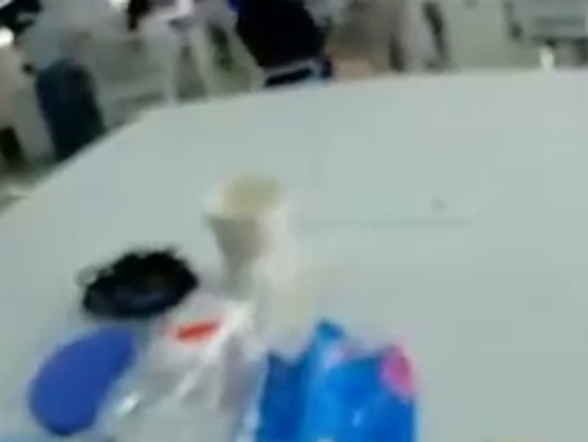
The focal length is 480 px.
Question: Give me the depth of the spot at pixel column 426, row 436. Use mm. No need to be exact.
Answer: about 255 millimeters

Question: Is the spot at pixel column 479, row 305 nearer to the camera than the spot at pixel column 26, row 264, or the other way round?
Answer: the spot at pixel column 479, row 305

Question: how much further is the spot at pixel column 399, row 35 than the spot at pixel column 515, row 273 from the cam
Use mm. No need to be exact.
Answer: about 2194 millimeters

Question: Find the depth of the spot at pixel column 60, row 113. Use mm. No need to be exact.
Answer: about 3292 millimeters

